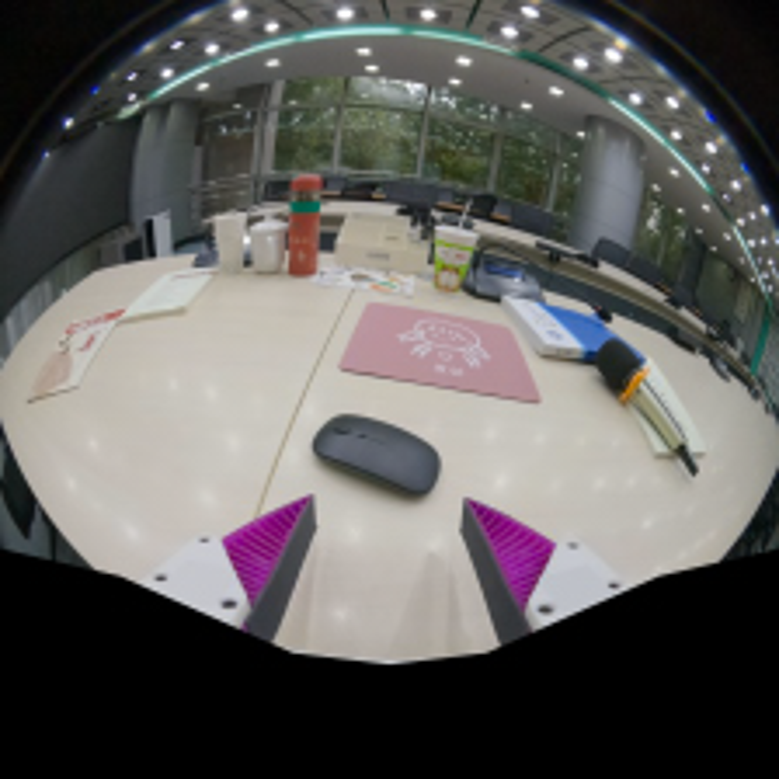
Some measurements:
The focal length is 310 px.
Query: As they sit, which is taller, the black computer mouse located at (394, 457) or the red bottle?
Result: the red bottle
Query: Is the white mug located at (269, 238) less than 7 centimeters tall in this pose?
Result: no
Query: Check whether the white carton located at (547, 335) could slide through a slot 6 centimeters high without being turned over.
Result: yes
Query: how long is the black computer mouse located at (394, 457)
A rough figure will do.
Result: approx. 10 centimeters
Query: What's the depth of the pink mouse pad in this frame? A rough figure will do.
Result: approx. 42 centimeters
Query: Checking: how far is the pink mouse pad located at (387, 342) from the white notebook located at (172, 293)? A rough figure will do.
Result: approx. 47 centimeters
